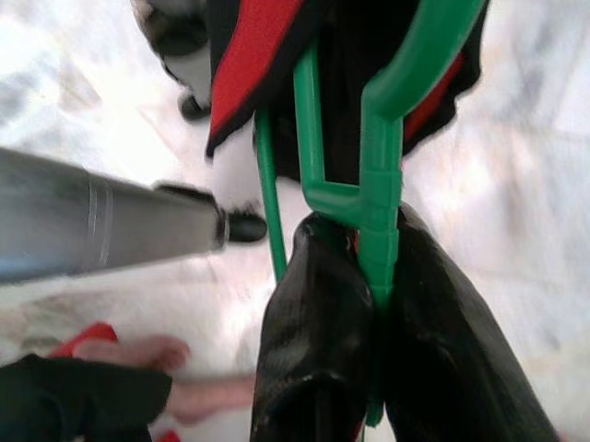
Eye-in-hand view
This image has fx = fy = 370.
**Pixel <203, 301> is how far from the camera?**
Around 77.3 cm

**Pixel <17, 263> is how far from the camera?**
Around 21.1 cm

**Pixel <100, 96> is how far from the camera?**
Around 76.0 cm

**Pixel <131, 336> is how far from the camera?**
Around 78.6 cm

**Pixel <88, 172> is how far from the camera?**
Around 25.0 cm

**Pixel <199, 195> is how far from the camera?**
Around 41.6 cm

